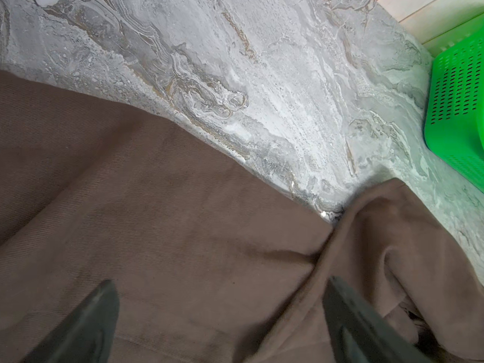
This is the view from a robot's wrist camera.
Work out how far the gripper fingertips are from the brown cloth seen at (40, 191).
18.4 cm.

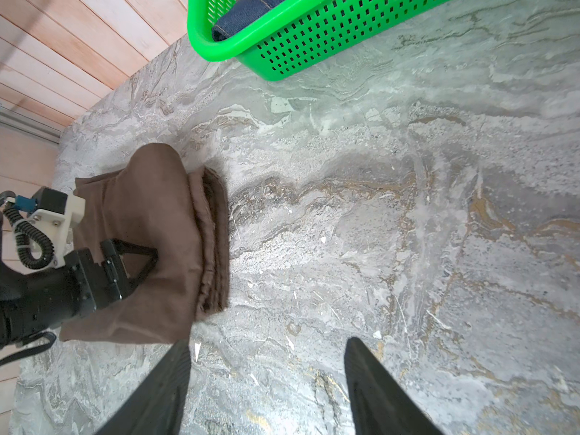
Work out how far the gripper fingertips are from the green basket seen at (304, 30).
24.4 cm.

